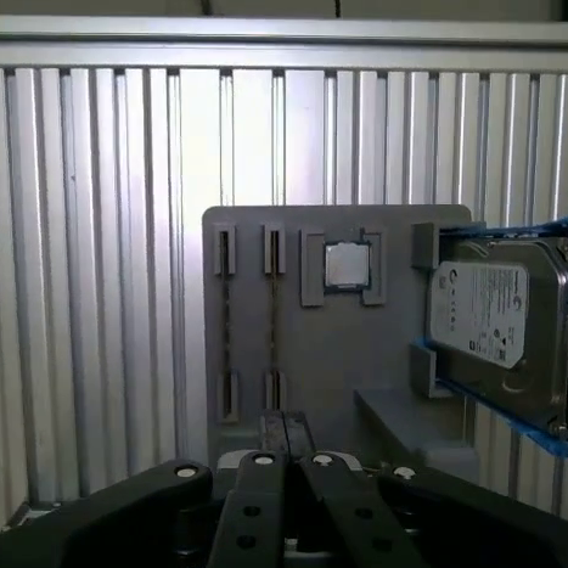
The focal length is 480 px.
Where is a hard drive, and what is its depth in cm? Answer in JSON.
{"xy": [515, 341], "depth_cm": 26.1}
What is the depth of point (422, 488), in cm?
10.1
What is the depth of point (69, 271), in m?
0.366
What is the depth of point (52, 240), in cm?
36.1
